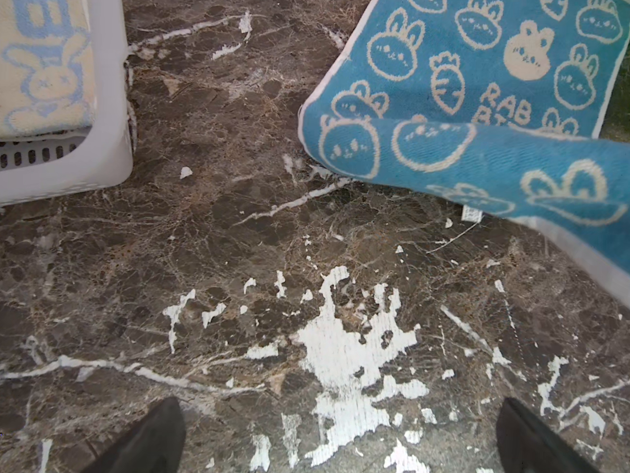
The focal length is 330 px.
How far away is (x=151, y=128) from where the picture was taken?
0.28m

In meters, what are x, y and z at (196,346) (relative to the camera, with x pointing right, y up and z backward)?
(-0.090, -0.078, -0.258)

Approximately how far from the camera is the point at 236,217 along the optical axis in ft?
0.90

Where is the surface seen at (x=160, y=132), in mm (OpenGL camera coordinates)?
(-128, 81, -281)

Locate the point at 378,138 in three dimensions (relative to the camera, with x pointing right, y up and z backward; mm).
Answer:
(43, 62, -218)

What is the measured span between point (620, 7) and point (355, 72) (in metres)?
0.32

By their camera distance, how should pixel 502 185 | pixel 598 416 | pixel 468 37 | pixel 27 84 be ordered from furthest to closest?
pixel 468 37, pixel 598 416, pixel 27 84, pixel 502 185

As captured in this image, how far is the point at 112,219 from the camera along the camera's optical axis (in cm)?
26.8

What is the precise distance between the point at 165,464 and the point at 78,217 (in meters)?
0.24

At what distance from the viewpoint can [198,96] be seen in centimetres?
28.8

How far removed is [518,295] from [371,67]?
0.24m

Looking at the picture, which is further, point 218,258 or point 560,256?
point 560,256

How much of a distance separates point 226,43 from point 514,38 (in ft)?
0.95

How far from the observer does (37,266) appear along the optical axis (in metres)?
0.26

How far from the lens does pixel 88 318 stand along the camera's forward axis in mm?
256

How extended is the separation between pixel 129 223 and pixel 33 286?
0.08m

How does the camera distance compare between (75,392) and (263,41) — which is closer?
(75,392)

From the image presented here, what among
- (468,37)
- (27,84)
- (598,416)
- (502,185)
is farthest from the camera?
(468,37)

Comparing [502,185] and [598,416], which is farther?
[598,416]

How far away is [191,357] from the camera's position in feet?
0.84

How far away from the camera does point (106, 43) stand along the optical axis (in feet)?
0.58

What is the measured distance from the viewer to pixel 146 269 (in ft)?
0.87

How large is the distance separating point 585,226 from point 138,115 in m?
0.33
